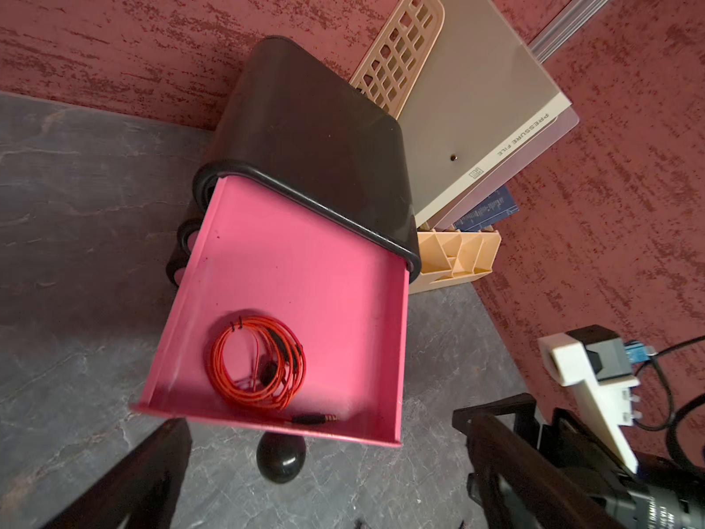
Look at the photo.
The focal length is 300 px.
Give me the depth of pixel column 100, row 35. (in centimetres)
29.4 cm.
is pixel column 502, row 269 closer than 50 cm to the camera
Nope.
Answer this for the image: the round black knob seen at column 280, row 458 closer to the camera than the open pink plastic drawer seen at column 312, row 257?
Yep.
pixel column 159, row 227 vs the black plastic drawer cabinet seen at column 312, row 128, which is further away
Pixel column 159, row 227.
Distance of pixel column 403, row 288 from the lens? (in centimetres)
26.3 cm.
